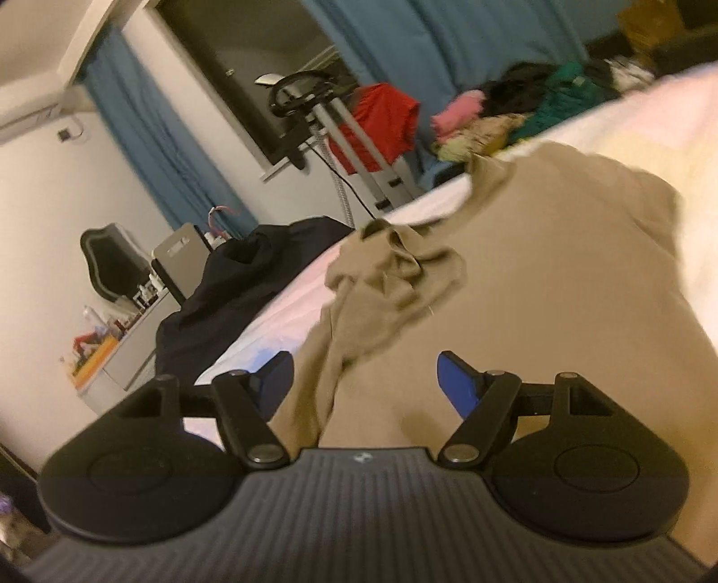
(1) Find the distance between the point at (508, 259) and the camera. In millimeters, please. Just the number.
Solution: 250
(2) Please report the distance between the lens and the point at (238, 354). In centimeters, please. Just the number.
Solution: 45.2
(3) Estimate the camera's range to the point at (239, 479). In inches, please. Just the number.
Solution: 1.9
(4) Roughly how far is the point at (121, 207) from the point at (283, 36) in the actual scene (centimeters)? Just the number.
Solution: 139.4
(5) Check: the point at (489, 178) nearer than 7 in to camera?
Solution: No.
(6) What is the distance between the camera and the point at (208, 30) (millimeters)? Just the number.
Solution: 1348
